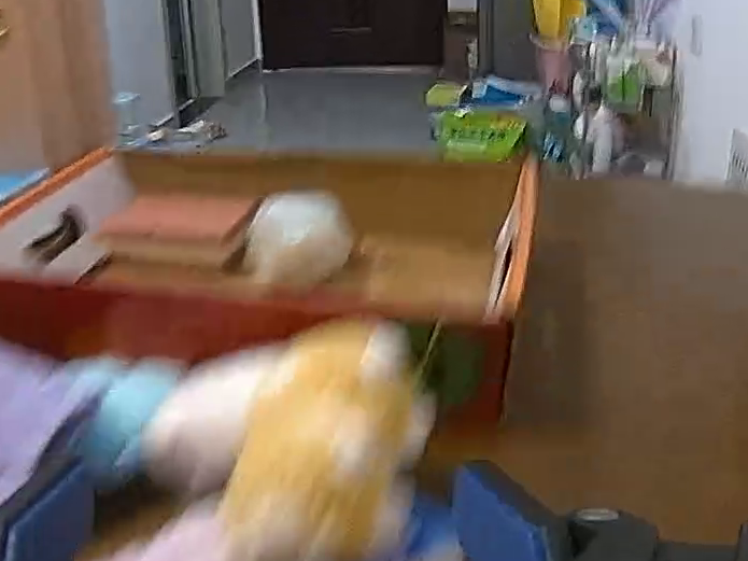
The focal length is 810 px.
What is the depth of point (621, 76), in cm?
184.2
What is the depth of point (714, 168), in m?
1.57
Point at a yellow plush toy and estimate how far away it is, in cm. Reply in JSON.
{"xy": [318, 496], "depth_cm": 25.3}
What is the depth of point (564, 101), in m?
2.43
